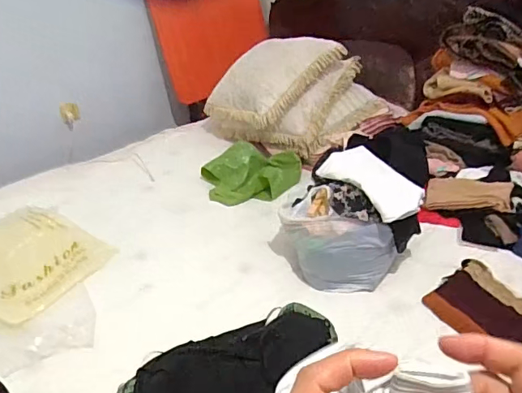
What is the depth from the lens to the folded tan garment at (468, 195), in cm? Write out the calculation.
Opposite edges: (425, 193), (510, 195)
Actual span across the line of sight ≈ 25.6 cm
Span in pixels = √((510 - 425)² + (195 - 193)²) = 85 px
Focal length ≈ 480 px
Depth = focal length · actual span / span in pixels = 480 · 25.6 / 85 = 144.6 cm
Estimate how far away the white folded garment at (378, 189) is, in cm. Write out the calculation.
Opposite edges: (330, 154), (415, 213)
Actual span across the line of sight ≈ 26.5 cm
Span in pixels = √((415 - 330)² + (213 - 154)²) = 103 px
Depth = focal length · actual span / span in pixels = 480 · 26.5 / 103 = 123.5 cm
